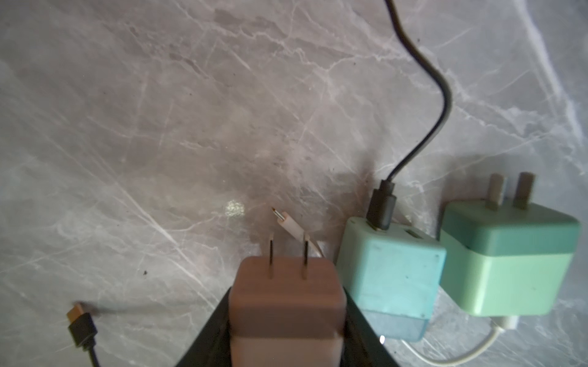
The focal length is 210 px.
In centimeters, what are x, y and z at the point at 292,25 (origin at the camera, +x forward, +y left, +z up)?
(9.3, -0.2, 6.5)

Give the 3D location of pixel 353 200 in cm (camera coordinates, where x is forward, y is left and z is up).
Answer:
(11.0, -3.5, -1.0)

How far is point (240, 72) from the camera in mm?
98

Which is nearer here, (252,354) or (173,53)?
(252,354)

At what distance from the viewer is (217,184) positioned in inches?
4.33

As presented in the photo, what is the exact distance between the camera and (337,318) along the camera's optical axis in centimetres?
6.4

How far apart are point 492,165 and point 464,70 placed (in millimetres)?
47

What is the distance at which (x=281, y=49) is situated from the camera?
9.5 centimetres

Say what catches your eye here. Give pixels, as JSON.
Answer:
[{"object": "matte pink cube charger", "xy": [287, 302]}]

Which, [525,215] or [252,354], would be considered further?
[525,215]

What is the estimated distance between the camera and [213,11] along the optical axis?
9.2cm

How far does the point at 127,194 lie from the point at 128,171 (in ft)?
0.040

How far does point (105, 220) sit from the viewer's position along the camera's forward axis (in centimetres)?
11.6

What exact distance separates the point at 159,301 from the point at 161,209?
0.057m

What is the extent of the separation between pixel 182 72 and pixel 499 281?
170 mm

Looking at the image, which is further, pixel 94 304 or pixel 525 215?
pixel 94 304

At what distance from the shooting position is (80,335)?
0.395 ft

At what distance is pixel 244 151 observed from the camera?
0.347 ft
